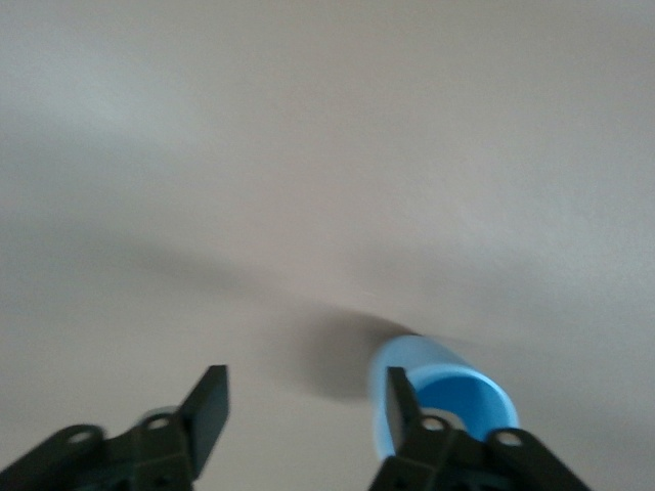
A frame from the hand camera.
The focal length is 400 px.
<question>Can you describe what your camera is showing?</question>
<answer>A light blue cup sits on a plain greyish-white surface, partly hidden behind the right one of my two black gripper fingers.</answer>
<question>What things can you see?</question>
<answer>I can see a blue cup, a plain pale surface and the two black fingers of my gripper.</answer>
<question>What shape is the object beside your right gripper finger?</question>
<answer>Round and hollow, like a cylinder</answer>
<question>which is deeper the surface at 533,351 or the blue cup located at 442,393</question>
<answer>The surface at 533,351</answer>
